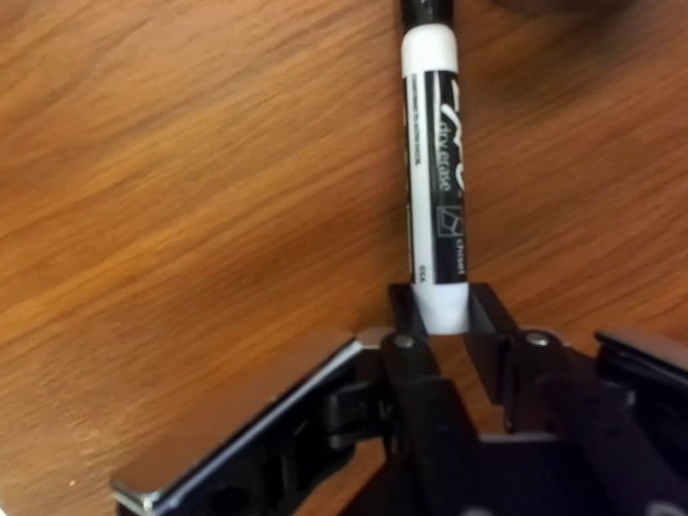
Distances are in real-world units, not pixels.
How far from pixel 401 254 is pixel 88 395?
134 mm

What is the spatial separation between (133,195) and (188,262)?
31 millimetres

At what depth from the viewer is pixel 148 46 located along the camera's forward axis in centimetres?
18.0

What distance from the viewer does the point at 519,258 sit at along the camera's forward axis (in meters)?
0.191

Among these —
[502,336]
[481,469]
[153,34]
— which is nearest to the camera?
[481,469]

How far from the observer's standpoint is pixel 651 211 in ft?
0.610

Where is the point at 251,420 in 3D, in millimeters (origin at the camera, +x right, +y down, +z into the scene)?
(-17, 30, 98)

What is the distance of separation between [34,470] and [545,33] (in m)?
0.255

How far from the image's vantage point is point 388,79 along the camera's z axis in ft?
0.590

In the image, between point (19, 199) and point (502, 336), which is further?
point (19, 199)

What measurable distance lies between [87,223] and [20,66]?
57 mm

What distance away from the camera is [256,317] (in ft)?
0.652

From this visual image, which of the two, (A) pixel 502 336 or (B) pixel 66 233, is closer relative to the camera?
(A) pixel 502 336

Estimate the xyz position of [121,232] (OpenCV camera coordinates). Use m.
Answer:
(-0.081, -0.009, 0.194)

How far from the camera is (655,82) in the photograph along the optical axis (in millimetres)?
176

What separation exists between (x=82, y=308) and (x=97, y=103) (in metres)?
0.075

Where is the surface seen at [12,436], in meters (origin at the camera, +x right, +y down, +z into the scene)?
(-0.132, 0.072, 0.213)

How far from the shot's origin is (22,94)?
18.5cm

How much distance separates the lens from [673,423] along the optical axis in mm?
103

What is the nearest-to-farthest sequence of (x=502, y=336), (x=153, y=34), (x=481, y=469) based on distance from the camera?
1. (x=481, y=469)
2. (x=502, y=336)
3. (x=153, y=34)

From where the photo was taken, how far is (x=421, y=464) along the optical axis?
0.261ft

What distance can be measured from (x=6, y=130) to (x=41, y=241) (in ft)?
0.131

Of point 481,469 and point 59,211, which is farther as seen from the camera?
point 59,211
